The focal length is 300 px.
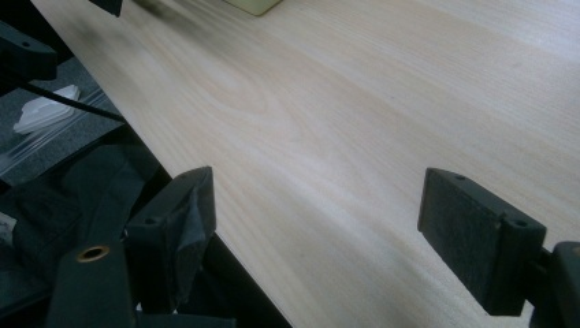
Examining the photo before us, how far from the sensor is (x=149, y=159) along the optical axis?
0.879 ft

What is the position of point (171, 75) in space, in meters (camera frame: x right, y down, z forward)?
(-0.080, -0.060, 0.200)

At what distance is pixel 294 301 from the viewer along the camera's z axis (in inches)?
4.62

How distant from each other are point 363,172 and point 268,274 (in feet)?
0.205

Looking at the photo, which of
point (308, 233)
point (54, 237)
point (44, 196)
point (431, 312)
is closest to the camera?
point (431, 312)

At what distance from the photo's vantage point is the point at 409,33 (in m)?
0.182

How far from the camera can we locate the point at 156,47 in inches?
8.65

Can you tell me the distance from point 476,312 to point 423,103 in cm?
9.8

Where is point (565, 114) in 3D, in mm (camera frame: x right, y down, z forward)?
(130, -23, 139)

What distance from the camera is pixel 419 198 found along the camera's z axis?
0.130m

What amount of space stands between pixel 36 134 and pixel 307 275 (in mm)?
1388

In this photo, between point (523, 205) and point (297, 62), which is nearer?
point (523, 205)

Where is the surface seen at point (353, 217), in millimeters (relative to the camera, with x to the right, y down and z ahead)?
(28, 24, 130)

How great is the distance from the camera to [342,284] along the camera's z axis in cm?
11.8

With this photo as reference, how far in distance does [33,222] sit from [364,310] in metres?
0.276

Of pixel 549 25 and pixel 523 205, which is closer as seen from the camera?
pixel 523 205

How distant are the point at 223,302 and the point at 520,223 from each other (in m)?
0.170

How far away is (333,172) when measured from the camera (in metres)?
0.144

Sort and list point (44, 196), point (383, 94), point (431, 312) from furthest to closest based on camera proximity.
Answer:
point (44, 196) > point (383, 94) > point (431, 312)

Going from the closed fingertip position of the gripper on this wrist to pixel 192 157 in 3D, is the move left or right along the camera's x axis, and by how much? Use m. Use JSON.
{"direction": "left", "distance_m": 0.062}

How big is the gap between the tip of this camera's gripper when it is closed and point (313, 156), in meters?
0.039

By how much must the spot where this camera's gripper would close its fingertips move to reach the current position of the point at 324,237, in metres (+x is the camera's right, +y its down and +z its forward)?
(0.006, 0.025, 0.016)

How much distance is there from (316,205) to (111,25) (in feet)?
0.777

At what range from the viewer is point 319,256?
0.410 feet

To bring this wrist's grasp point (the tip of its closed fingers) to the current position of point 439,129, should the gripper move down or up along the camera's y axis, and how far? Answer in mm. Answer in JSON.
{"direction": "up", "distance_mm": 24}

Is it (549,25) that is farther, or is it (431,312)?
(549,25)

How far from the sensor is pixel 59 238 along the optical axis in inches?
9.28
